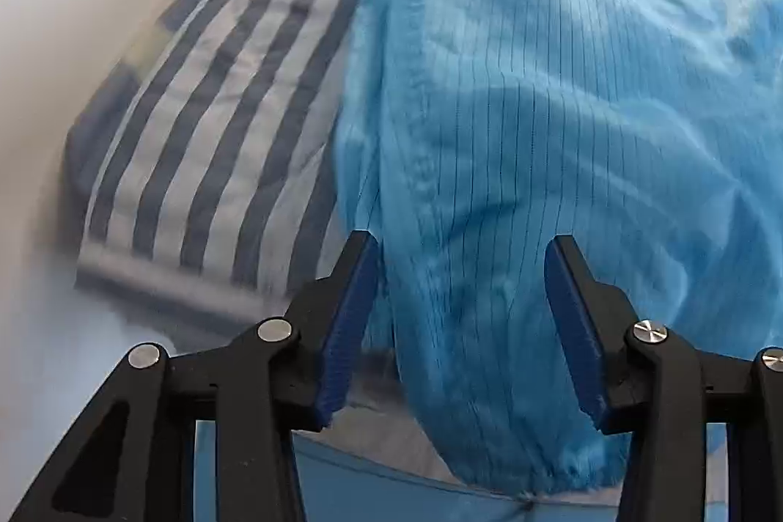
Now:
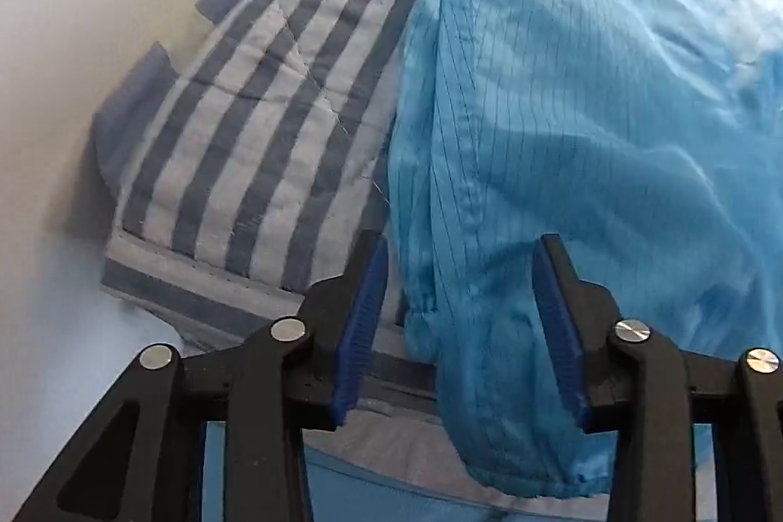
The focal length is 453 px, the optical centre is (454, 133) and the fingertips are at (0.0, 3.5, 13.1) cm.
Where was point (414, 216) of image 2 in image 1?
[362, 193]
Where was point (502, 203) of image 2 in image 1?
[458, 166]
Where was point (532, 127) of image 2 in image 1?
[486, 87]
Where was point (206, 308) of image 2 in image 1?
[165, 305]
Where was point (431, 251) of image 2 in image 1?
[380, 225]
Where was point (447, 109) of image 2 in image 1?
[395, 80]
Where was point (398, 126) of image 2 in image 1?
[345, 107]
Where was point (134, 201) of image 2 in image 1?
[99, 208]
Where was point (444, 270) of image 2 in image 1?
[394, 243]
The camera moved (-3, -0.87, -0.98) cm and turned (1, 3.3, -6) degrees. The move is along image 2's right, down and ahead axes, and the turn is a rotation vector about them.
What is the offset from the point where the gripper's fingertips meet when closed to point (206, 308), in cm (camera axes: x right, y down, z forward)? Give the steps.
Match in image 1: (165, 305)
Lens distortion: too large to triangulate
Estimated depth ≈ 13.2 cm
Right of the camera ≈ -8.6 cm
Down from the camera ≈ 6.1 cm
Offset = (right, down, depth) - fingertips = (-8.6, 6.1, 13.2) - (0.0, 3.5, 13.1) = (-8.6, 2.6, 0.1) cm
Would the fingertips close on that exact spot? no
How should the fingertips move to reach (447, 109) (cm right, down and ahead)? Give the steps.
Match in image 1: (395, 80)
Lens distortion: small
With the camera's turn undone = (395, 80) rotated by (-1, -3.3, 6) degrees = (374, 80)
Shift in x = 374 - 447 = -73 px
Pixels from centre = 374 - 454 = -80 px
Depth = (focal length * move right - pixels from centre * move ahead) / shift = (453 * (-3) - (-80) * (-0.98)) / (-73) = (-1359 - 78.4) / (-73) = -1437.4 / (-73) = 19.7 cm
Right of the camera = (x - centre x) * depth / focal length = (447 - 454) * 19.7 / 453 = -0.3 cm
Down from the camera = (y - centre y) * depth / focal length = (109 - 133) * 19.7 / 453 = -1.0 cm
Offset = (right, down, depth) - fingertips = (-0.3, -1.0, 19.7) - (0.0, 3.5, 13.1) = (-0.3, -4.5, 6.6) cm
Would the fingertips close on that exact spot? no
